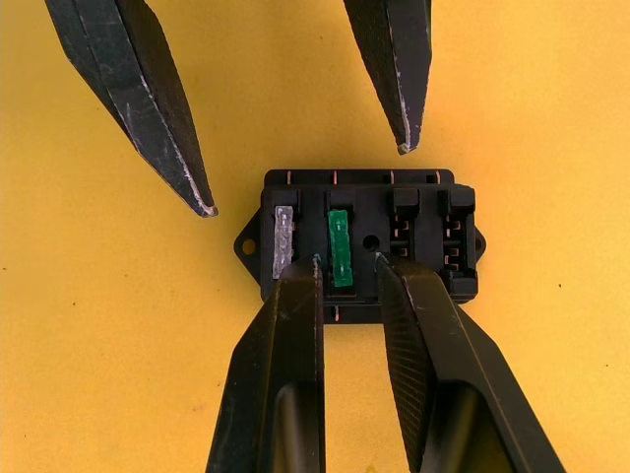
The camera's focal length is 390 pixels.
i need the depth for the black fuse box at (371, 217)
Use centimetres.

approximately 11 centimetres

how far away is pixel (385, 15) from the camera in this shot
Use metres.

approximately 0.08 metres

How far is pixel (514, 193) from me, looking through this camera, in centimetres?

approximately 13 centimetres

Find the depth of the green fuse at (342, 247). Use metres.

approximately 0.11 metres

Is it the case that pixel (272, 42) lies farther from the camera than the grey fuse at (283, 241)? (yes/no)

yes

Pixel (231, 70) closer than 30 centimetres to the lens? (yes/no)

yes

